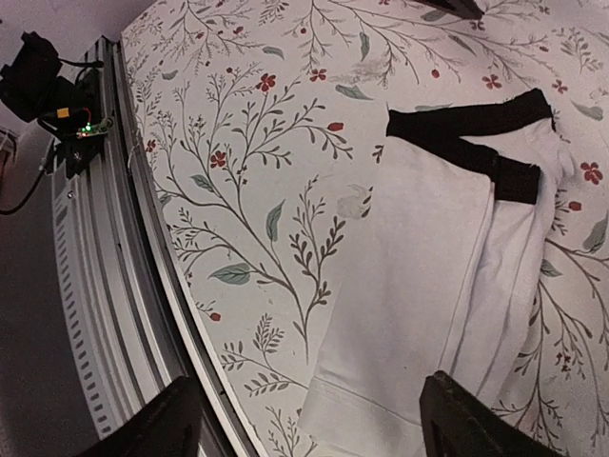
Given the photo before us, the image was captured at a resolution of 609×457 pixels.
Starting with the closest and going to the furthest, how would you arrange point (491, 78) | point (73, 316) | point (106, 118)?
point (491, 78)
point (73, 316)
point (106, 118)

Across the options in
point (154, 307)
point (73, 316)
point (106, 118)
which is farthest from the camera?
point (106, 118)

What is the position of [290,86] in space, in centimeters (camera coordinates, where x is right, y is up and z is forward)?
(-1.2, 11.2, 24.3)

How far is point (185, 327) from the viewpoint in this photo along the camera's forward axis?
22.1cm

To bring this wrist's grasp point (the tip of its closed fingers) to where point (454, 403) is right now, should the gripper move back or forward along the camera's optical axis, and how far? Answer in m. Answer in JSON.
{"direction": "back", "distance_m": 0.024}

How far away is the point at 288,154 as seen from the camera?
0.225m

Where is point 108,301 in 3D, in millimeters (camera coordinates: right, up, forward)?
(-179, -68, 252)

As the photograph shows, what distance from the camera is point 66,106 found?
30.5 centimetres

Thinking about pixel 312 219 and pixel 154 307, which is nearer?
pixel 312 219

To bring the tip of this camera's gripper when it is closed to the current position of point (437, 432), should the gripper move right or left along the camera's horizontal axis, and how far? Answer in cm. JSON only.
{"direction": "right", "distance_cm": 3.8}

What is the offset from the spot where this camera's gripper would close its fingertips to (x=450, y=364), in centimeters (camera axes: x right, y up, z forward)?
(7.6, -2.2, 5.9)

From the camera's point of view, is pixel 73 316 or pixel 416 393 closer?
pixel 416 393

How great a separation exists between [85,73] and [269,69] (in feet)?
1.201

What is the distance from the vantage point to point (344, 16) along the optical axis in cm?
24.7

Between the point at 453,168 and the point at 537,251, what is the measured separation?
0.065 m

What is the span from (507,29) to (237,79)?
237mm

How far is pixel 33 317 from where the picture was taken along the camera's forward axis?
0.297m

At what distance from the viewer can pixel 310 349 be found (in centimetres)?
18.4

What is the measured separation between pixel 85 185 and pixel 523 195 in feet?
1.341

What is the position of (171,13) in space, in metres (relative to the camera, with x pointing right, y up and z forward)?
(-0.188, 0.297, 0.361)

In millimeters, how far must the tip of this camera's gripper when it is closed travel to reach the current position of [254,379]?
113

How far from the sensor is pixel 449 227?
157 mm

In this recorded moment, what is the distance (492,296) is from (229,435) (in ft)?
0.618

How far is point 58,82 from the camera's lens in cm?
29.4

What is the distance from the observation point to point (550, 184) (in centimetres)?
14.4

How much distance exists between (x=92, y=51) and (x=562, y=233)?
2.239ft

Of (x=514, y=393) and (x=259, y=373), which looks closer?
(x=514, y=393)
